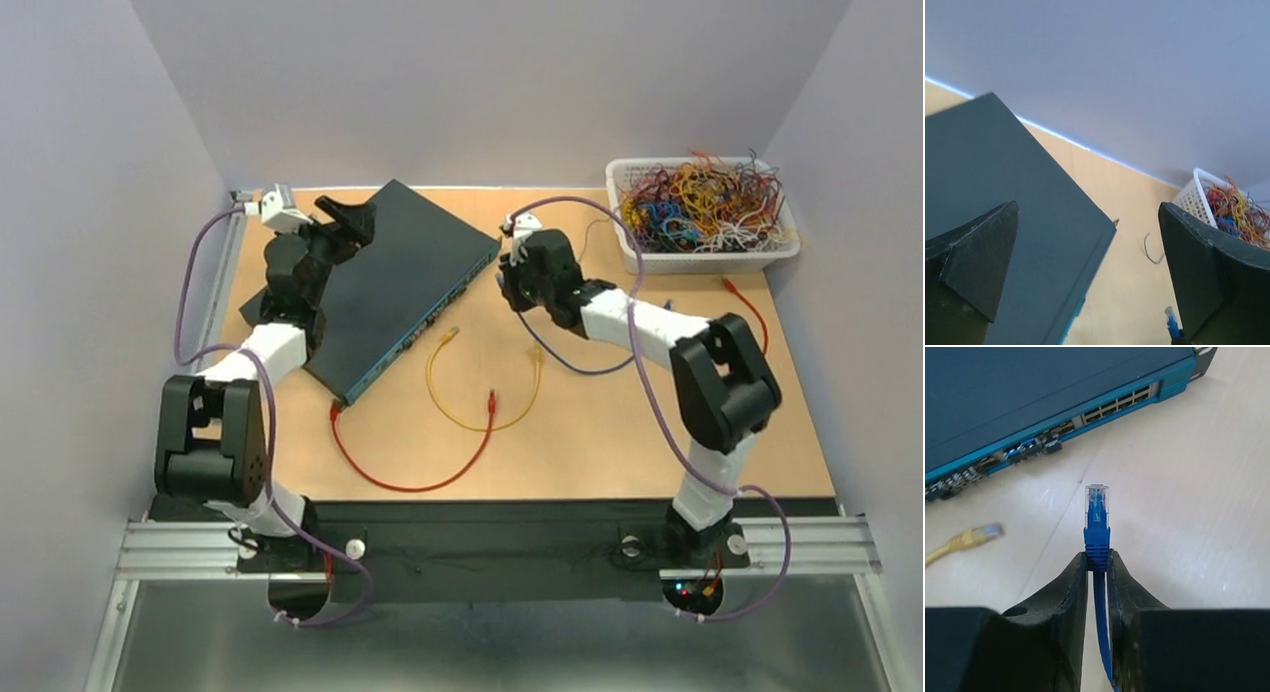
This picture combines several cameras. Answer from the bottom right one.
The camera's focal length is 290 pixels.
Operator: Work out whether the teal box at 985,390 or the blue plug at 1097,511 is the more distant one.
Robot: It's the teal box.
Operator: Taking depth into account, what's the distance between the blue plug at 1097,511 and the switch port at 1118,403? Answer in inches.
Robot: My estimate is 4.7 in.
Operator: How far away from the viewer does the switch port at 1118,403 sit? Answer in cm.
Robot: 22.1 cm.
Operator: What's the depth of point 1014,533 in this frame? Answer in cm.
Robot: Depth: 24.4 cm.
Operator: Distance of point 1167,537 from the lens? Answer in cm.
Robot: 23.2 cm.
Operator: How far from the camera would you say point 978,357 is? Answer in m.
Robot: Around 0.216 m.
